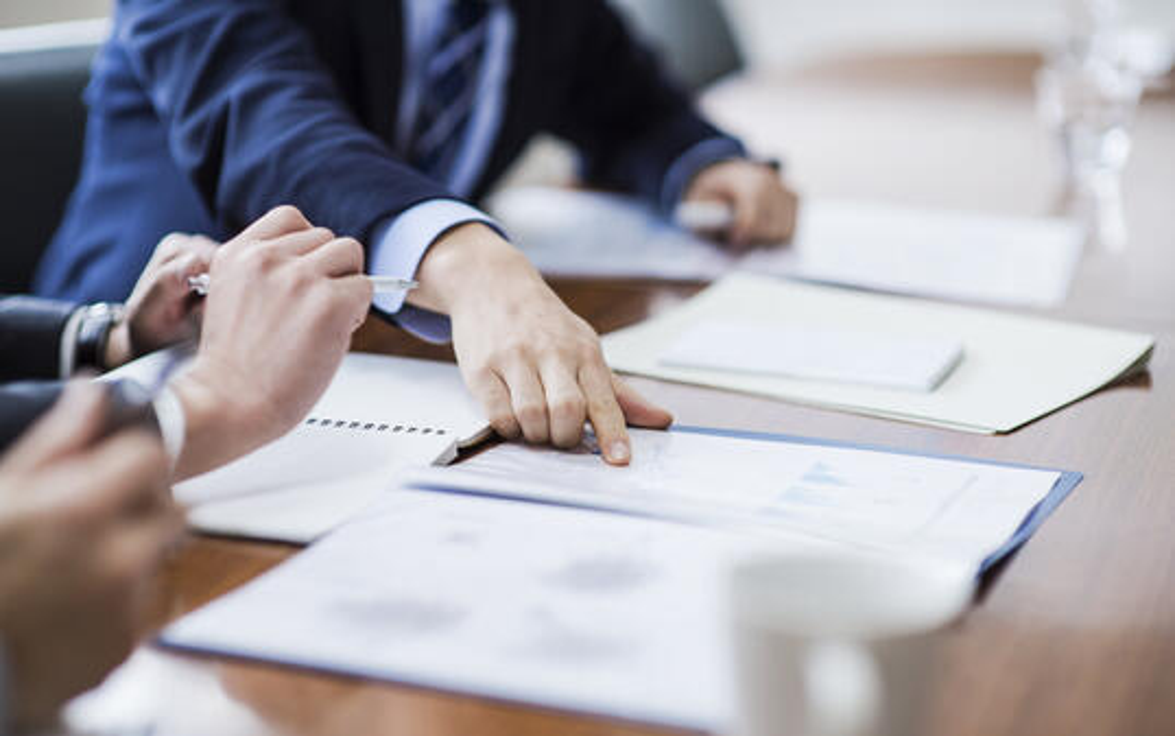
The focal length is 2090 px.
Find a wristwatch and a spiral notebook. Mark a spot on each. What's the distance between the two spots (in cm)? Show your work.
Wristwatch: pixel (97, 333), depth ≈ 114.9 cm
Spiral notebook: pixel (339, 453), depth ≈ 104.5 cm
Gap in the image plane ≈ 15.8 cm
Depth gap = 114.9 − 104.5 = 10.4 cm
Total distance = √(gap in the image plane² + depth gap²) = √(15.8² + 10.4²) = 18.9 cm
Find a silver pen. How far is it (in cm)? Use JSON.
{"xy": [376, 285], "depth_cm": 114.8}
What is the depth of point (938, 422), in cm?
112.9
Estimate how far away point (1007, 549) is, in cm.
94.3
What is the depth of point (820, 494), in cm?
100.4
